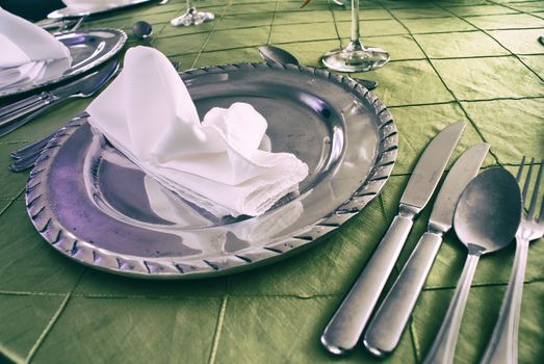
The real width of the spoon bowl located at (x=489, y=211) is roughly 4.3 cm.
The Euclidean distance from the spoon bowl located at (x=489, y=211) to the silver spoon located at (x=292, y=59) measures 36.2 cm.
